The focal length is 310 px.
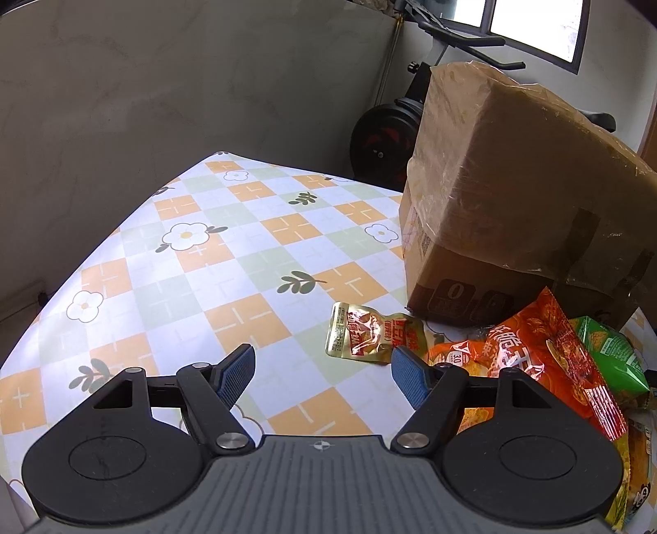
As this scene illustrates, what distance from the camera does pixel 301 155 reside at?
1.321 m

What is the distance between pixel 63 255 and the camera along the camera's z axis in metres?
0.771

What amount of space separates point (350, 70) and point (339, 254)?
4.151 feet

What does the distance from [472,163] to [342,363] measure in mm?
172

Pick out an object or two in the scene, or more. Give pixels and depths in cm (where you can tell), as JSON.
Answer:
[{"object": "small orange packet", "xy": [456, 353], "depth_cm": 21.0}, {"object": "grey wall", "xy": [164, 82], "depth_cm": 71.7}, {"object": "red-orange packet", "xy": [550, 362], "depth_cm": 13.9}, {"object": "gold snack pouch", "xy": [366, 335], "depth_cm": 25.3}, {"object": "green packet", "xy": [608, 357]}, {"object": "taped cardboard box", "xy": [505, 206], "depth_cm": 18.8}]

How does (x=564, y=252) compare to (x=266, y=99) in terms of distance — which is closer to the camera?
(x=564, y=252)

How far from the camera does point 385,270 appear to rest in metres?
0.323

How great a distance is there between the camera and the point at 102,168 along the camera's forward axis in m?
0.735

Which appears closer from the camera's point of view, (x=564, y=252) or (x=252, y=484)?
(x=252, y=484)

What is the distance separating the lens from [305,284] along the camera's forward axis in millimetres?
289

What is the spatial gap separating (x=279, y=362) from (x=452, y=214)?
16.6 centimetres

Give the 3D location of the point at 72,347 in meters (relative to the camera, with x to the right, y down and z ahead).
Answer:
(-0.212, 0.058, 0.185)

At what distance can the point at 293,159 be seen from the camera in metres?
1.305

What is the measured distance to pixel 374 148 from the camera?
1.280 metres

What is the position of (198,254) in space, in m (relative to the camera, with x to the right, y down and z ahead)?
(-0.133, -0.023, 0.298)

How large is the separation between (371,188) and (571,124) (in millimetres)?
360

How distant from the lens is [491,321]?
26.3 centimetres

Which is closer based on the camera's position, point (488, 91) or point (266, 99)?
point (488, 91)
